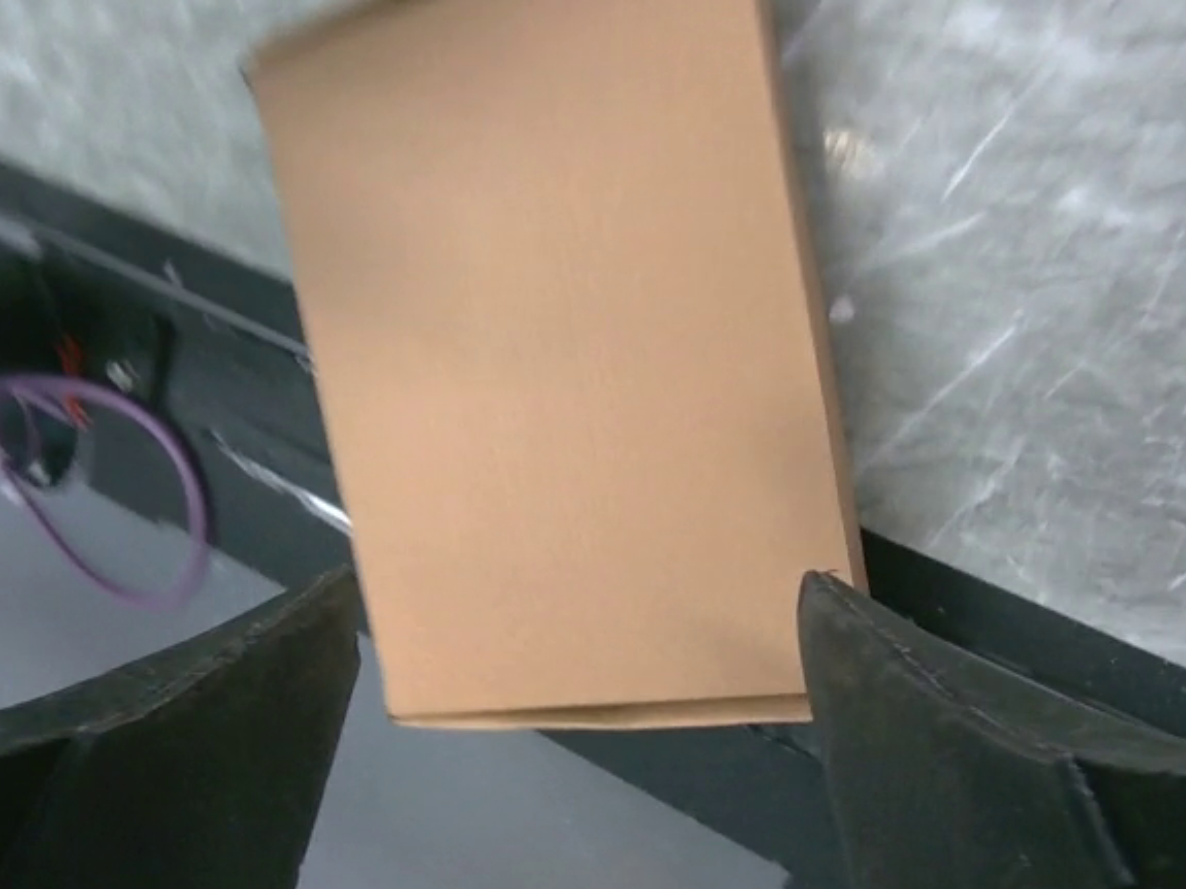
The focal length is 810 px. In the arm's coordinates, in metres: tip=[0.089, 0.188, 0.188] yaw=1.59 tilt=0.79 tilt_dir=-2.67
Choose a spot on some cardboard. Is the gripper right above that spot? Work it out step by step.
Cardboard: at (545, 217)
Where the gripper would land: (741, 487)
Gap right in the image: about -0.069 m
Gap up in the image: about 0.084 m
Image right, in the arm's axes = (cos(yaw), sin(yaw)) = (cos(1.59), sin(1.59)) = (-0.019, 1.000)
Image up, in the arm's axes = (-sin(yaw), cos(yaw)) = (-1.000, -0.019)
Move = gap right * image right + gap up * image up = -0.069 * (-0.019, 1.000) + 0.084 * (-1.000, -0.019) = (-0.083, -0.071) m
Target = tip + move = (0.089, 0.188) + (-0.083, -0.071) = (0.006, 0.117) m
Length of the move = sqrt((-0.083)^2 + (-0.071)^2) = 0.109 m
Lined up (within 0.02 m)? 0.109 >= 0.02, so no
